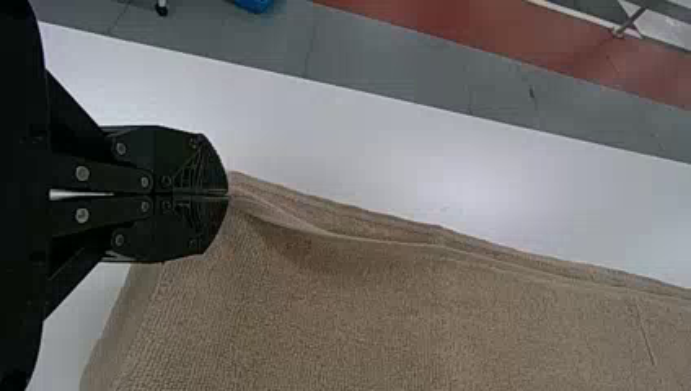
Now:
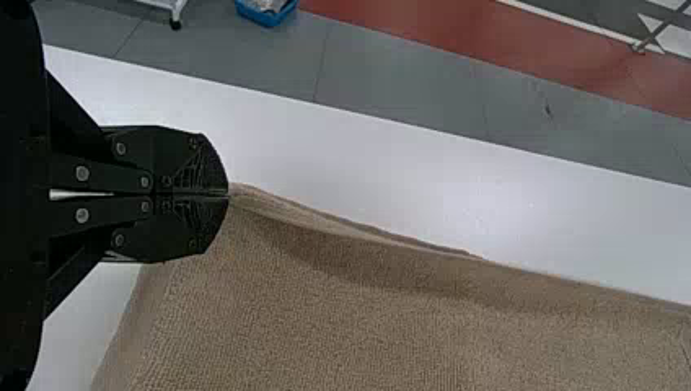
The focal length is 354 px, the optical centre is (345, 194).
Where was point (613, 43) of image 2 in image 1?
[593, 27]
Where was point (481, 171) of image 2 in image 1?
[474, 141]
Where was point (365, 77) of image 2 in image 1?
[354, 62]
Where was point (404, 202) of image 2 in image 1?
[408, 168]
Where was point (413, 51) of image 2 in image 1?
[400, 36]
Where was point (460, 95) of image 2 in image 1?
[447, 79]
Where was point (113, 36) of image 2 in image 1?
[99, 22]
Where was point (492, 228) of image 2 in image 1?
[485, 190]
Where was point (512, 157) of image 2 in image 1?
[501, 128]
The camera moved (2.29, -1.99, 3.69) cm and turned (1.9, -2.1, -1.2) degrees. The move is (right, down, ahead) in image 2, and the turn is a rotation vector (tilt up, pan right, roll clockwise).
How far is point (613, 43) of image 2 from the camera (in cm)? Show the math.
Same point in image 1: (593, 27)
Lens distortion: small
Corrected for the turn = (593, 27) rotated by (-1.9, 2.1, 1.2) degrees = (612, 42)
Parallax in x = 612 - 613 = -1 px, too small to triangulate
Depth by eye ≈ 260.1 cm
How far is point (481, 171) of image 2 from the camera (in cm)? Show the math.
Same point in image 1: (474, 141)
Lens distortion: small
Corrected for the turn = (474, 141) rotated by (-1.9, 2.1, 1.2) degrees = (489, 155)
Parallax in y = 155 - 171 = -16 px
Pixels from centre = 155 - 194 = -39 px
Depth = (focal length × move down - pixels from centre × move ahead) / parallax = (354 × (-1.99) - (-39) × 3.69) / (-16) = (-704.46 - (-143.91)) / (-16) = -560.55 / (-16) = 35.0 cm
